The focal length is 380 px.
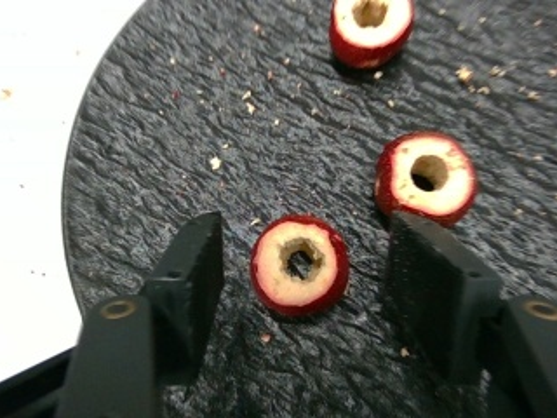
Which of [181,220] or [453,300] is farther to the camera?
[181,220]

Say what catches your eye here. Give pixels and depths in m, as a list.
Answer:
- plate [167,157]: 0.143 m

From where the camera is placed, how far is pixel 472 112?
13.2 centimetres

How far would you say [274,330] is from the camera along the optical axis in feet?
0.408

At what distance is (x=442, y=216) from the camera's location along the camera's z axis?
0.111m

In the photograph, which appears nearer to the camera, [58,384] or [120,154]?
[58,384]

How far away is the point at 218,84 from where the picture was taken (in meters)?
0.148

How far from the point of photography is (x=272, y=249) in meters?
0.114

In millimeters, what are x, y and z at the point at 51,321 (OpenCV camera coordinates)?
(-90, 45, 148)

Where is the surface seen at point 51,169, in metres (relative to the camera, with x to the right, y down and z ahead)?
(-0.100, -0.017, 0.164)

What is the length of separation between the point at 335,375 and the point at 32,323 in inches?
4.73

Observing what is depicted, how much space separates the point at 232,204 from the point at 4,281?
103mm

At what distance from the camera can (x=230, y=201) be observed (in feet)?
0.454

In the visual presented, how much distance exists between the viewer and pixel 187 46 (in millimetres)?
149

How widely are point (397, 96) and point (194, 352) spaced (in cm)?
11.3

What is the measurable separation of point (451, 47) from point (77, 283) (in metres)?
0.155

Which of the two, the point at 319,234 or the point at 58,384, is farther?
the point at 319,234

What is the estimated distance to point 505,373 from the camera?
0.062m
